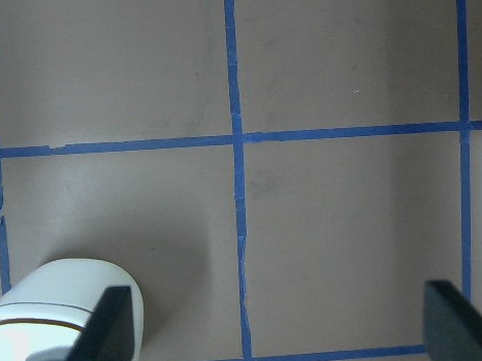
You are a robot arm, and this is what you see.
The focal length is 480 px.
Taken left-right from the claw, the can at pixel (53, 312) is located 15.3 cm left.
For the fingers to point right at the can at pixel (53, 312), the wrist-cam view says move down.
The approach-axis offset between the TCP and the can at pixel (53, 312) is 19.1 cm.
